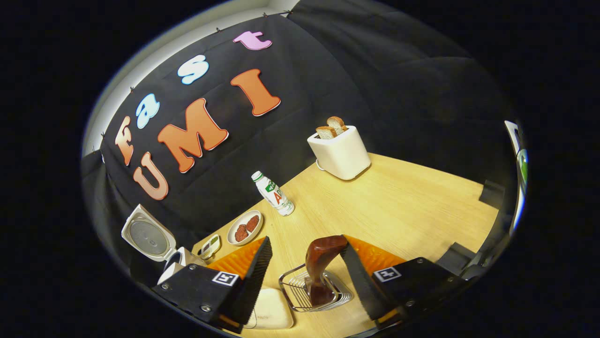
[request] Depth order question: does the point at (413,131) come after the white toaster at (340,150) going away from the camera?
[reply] Yes.
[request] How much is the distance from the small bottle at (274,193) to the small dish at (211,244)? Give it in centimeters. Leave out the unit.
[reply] 49
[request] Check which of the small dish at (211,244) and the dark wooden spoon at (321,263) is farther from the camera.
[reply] small dish
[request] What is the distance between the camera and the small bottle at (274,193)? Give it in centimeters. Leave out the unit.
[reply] 43
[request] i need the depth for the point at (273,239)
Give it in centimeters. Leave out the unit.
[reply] 40
